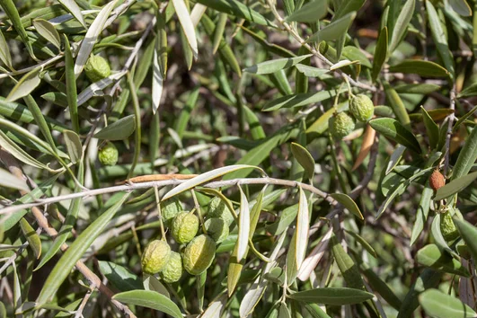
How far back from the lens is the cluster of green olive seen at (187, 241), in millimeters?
The cluster of green olive seen at (187, 241) is at a depth of 343 mm.
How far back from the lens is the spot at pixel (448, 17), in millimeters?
The spot at pixel (448, 17) is at a depth of 487 mm.
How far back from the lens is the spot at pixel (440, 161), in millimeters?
The spot at pixel (440, 161) is at a depth of 383 mm.
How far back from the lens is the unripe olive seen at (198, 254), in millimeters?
The unripe olive seen at (198, 254) is at a depth of 341 mm.
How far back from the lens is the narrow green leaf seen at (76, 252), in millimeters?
The narrow green leaf seen at (76, 252) is at a depth of 347 mm.
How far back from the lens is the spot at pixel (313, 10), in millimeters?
The spot at pixel (313, 10) is at a depth of 328 mm.
